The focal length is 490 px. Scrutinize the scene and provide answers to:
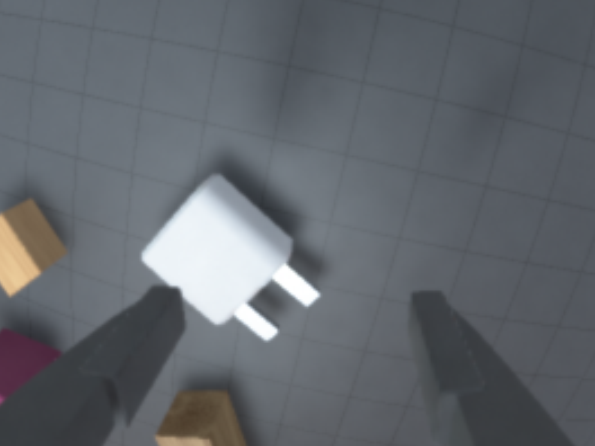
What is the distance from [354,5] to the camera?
0.145 m

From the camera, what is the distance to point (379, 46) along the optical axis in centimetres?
14.8

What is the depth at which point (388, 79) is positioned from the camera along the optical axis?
15.2 cm

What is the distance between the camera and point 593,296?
6.71 inches

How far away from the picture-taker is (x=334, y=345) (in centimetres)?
19.0

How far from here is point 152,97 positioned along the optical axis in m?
0.164
